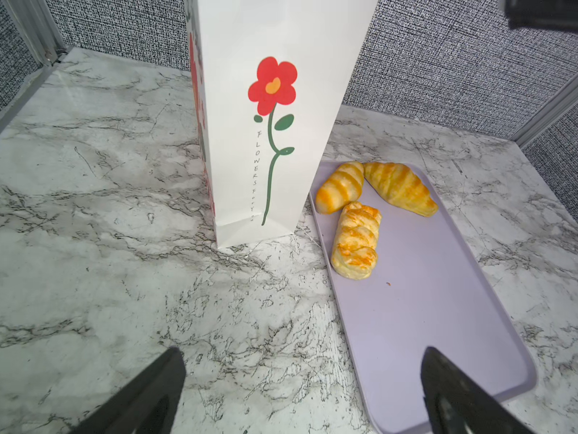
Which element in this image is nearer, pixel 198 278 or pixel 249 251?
pixel 198 278

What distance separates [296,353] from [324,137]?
0.23m

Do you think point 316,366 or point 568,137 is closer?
point 316,366

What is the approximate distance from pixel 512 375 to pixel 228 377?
1.224 ft

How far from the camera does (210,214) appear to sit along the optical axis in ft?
1.15

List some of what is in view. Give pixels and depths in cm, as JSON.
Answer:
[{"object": "striped golden croissant", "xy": [399, 188], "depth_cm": 40.9}, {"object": "braided roll", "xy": [356, 241], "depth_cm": 32.3}, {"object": "grey-veined marble table", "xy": [74, 225], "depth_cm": 30.5}, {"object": "short striped roll", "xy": [342, 185], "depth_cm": 38.8}, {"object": "flat lavender tray", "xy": [431, 319], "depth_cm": 33.1}]

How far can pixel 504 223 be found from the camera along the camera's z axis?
0.48 meters

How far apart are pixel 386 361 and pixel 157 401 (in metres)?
0.29

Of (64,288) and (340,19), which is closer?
(340,19)

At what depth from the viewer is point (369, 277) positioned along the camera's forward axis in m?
0.35

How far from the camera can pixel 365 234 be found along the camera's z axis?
1.078 ft

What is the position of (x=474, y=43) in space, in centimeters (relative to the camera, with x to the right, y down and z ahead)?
(41.8, -36.6, 53.5)

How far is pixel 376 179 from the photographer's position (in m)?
0.43

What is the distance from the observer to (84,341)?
0.25 metres

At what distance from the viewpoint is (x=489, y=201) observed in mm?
510

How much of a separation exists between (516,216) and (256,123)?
60.9cm

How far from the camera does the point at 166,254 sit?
1.014 feet

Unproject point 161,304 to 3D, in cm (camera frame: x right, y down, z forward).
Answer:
(-14.3, 9.2, 27.8)
